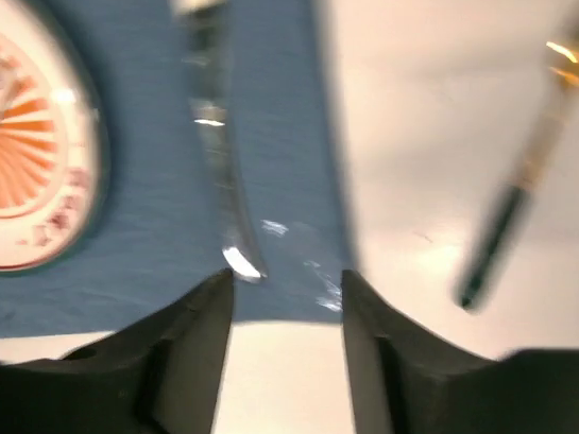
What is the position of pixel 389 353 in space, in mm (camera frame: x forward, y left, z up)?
(74, -18, -25)

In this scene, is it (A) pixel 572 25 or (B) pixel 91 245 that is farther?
(B) pixel 91 245

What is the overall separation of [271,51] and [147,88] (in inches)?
2.89

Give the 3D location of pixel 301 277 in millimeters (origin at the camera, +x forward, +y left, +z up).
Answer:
(265, -8, -39)

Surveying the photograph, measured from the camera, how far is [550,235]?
0.235 meters

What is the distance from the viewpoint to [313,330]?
0.289m

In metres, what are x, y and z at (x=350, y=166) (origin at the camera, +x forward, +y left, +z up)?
(0.237, -0.034, 0.029)

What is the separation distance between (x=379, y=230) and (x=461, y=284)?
0.063m

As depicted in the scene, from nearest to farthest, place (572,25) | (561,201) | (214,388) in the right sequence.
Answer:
(214,388) → (572,25) → (561,201)

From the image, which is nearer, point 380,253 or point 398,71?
point 398,71

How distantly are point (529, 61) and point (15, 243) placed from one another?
0.331m

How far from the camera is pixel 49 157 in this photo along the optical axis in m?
0.260

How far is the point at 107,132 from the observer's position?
24.7 centimetres

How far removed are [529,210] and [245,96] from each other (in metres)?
0.171

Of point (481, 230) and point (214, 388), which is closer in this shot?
point (214, 388)

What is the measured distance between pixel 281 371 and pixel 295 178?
0.507ft

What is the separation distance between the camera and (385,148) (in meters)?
0.231

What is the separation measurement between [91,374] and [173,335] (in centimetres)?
3.1

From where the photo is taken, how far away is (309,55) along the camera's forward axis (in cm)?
21.5

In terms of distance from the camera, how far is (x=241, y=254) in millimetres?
265

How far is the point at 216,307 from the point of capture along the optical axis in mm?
120

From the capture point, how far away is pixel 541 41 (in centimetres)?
19.9

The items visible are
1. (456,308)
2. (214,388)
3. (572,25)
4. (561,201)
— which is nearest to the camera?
(214,388)
